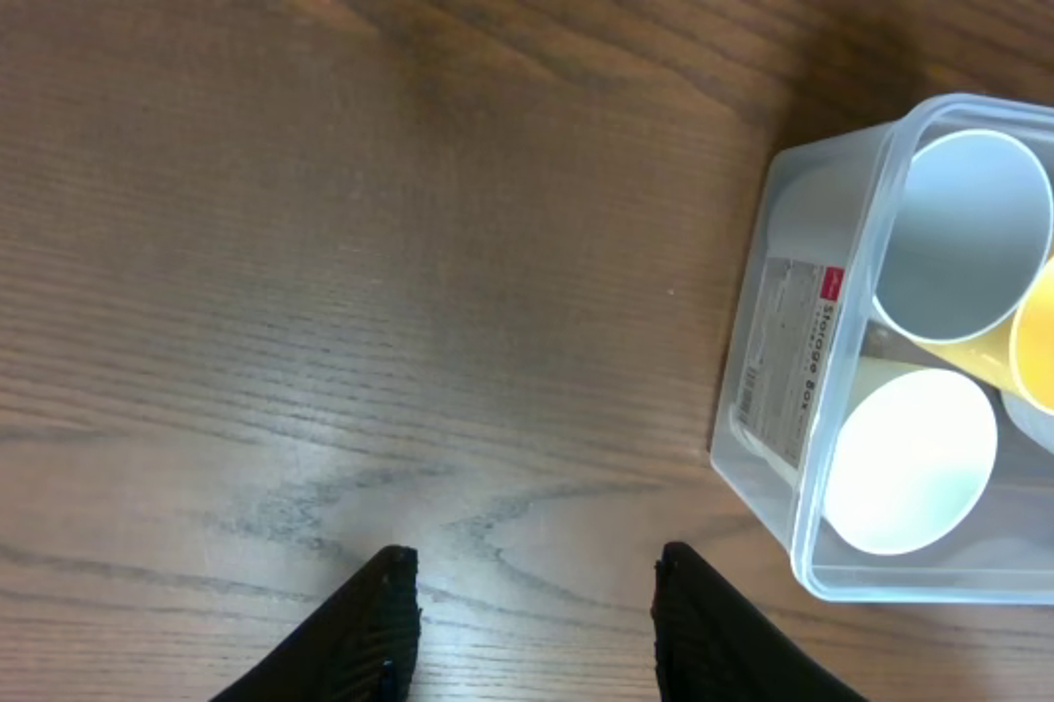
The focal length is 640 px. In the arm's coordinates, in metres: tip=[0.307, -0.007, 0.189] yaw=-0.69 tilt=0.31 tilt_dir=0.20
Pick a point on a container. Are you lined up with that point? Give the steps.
Container: at (1045, 546)
Going straight down, the gripper lands at: (432, 333)
Error right in the picture ≈ 0.373 m
Error up in the picture ≈ -0.143 m
Picture right, in the arm's axes = (cos(yaw), sin(yaw)) = (cos(-0.69), sin(-0.69)) = (0.771, -0.637)
Picture up, in the arm's axes = (-sin(yaw), cos(yaw)) = (0.637, 0.771)
Move = error right × picture right + error up × picture up = 0.373 × (0.771, -0.637) + (-0.143) × (0.637, 0.771) = (0.196, -0.348) m
New position = tip + move = (0.307, -0.007) + (0.196, -0.348) = (0.503, -0.355) m
Distance to move = √(0.196² + (-0.348)²) = 0.399 m
Lined up (within 0.02 m)? 0.399 ≥ 0.02, so no
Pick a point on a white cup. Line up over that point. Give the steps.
White cup: at (918, 435)
Going straight down, the gripper lands at: (432, 333)
Error right in the picture ≈ 0.178 m
Error up in the picture ≈ -0.028 m
Picture right, in the arm's axes = (cos(yaw), sin(yaw)) = (cos(-0.69), sin(-0.69)) = (0.771, -0.637)
Picture up, in the arm's axes = (-sin(yaw), cos(yaw)) = (0.637, 0.771)
Move = error right × picture right + error up × picture up = 0.178 × (0.771, -0.637) + (-0.028) × (0.637, 0.771) = (0.119, -0.135) m
New position = tip + move = (0.307, -0.007) + (0.119, -0.135) = (0.426, -0.142) m
Distance to move = √(0.119² + (-0.135)²) = 0.180 m
Lined up to begin with (within 0.02 m)? 0.180 ≥ 0.02, so no
